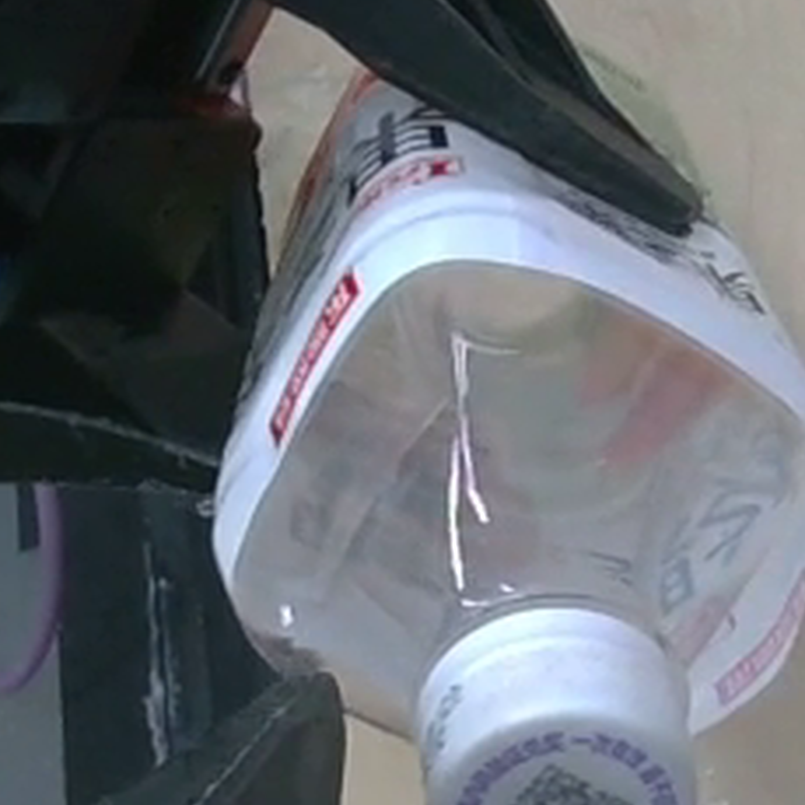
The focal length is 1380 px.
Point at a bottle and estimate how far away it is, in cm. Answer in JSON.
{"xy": [533, 467], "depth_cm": 16.8}
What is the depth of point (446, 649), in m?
0.162
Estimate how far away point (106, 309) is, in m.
0.258
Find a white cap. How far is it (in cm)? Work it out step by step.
Position in the image: (554, 712)
Edge pixels: (423, 766), (689, 744)
Size in the image = √((689 − 423)² + (766 − 744)²) = 267 px
Actual size ≈ 2.8 cm
Distance from the camera = focal length × actual size ÷ size in the image = 1380 × 2.8 ÷ 267 = 14.5 cm
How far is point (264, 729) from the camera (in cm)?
12.3
